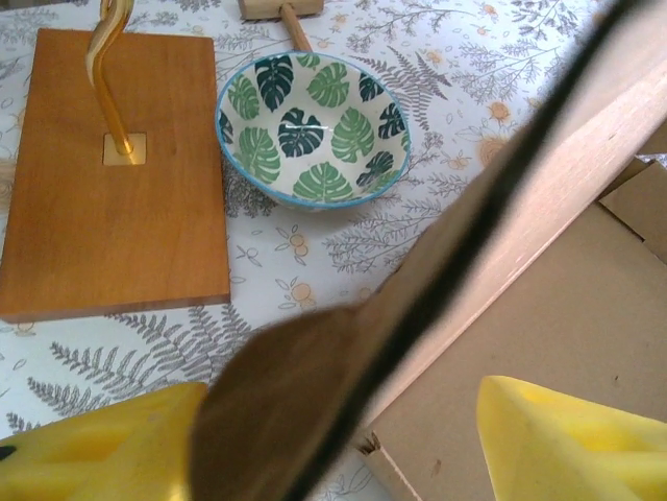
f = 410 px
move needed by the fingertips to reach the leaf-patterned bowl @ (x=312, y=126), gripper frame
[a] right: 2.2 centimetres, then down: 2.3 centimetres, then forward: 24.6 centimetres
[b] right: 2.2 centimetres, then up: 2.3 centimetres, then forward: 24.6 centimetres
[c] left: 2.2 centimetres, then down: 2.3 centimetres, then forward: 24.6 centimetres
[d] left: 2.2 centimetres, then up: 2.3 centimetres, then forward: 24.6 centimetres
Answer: [d] left: 2.2 centimetres, then up: 2.3 centimetres, then forward: 24.6 centimetres
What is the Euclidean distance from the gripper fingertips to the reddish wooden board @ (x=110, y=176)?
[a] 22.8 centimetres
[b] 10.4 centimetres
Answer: [a] 22.8 centimetres
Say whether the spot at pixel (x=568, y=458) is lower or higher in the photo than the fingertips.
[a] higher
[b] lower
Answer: [b] lower
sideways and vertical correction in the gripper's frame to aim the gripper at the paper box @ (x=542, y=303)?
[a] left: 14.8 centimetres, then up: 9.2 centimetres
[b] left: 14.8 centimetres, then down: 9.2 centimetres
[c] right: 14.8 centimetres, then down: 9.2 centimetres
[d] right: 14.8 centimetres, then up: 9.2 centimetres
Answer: [c] right: 14.8 centimetres, then down: 9.2 centimetres
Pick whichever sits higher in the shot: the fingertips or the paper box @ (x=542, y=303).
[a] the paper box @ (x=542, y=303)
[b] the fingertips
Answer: [a] the paper box @ (x=542, y=303)
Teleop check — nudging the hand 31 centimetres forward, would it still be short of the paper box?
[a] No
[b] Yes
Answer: [a] No
